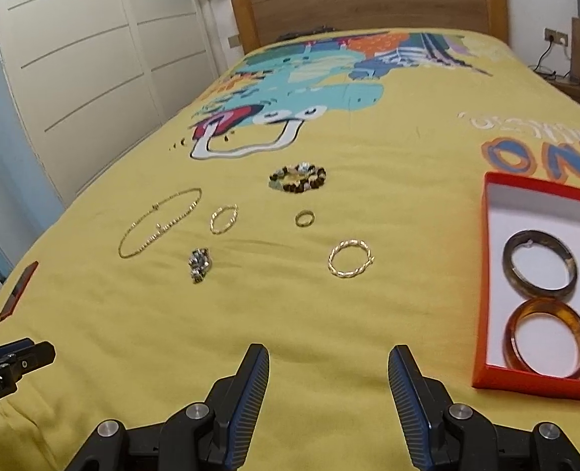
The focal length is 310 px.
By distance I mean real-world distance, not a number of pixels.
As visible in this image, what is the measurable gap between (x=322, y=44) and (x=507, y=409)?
1.53 m

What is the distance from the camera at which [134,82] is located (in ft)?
4.12

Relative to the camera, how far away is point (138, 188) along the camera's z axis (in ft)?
1.85

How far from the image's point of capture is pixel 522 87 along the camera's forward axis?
619mm

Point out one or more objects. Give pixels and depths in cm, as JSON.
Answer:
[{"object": "red box", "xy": [488, 282], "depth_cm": 17.4}, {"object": "bed", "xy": [321, 322], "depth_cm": 22.6}]

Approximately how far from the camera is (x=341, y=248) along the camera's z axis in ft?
0.92

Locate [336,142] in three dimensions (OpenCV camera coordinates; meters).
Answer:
(0.066, -0.140, 0.445)

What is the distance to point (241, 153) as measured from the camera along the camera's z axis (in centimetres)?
51.1

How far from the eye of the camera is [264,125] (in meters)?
0.59

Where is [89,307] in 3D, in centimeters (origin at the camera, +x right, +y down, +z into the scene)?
(-26.0, 8.1, 33.1)

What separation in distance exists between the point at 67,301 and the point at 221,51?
2013 mm

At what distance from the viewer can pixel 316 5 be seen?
1426mm

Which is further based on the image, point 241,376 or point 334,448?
point 334,448

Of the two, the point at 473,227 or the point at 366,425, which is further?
the point at 473,227

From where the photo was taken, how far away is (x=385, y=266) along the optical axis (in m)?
0.25

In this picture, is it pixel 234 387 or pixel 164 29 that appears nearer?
pixel 234 387

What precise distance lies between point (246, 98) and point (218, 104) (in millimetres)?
105

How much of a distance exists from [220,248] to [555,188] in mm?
359
